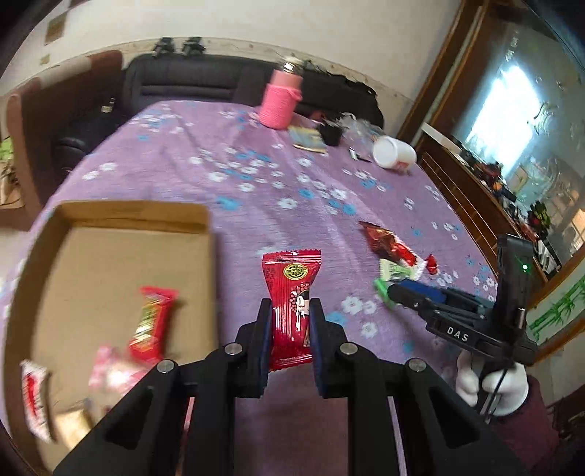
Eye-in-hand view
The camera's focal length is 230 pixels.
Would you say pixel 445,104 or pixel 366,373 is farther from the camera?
Pixel 445,104
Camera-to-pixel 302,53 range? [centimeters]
114.2 cm
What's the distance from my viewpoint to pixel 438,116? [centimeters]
108.4 cm
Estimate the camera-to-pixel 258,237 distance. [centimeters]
26.5 cm
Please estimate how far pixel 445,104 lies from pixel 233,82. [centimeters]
137.1 cm
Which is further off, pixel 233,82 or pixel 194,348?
Pixel 233,82
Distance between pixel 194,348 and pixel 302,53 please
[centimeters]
174.0 cm
